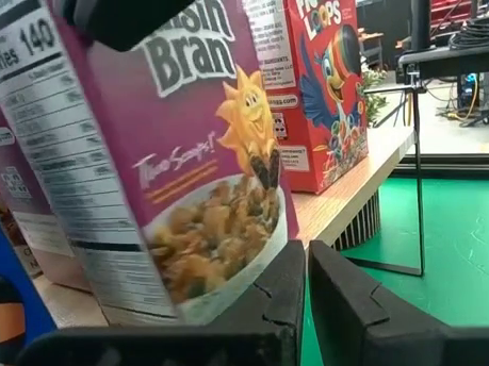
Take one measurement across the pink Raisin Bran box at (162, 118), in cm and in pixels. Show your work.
Actual size ≈ 7.5 cm
Edges: (40, 180), (258, 70)
Size in the image = √((258 - 40)² + (180 - 70)²) = 244 px
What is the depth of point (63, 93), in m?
0.080
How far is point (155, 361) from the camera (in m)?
0.036
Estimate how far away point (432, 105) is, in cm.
362.3
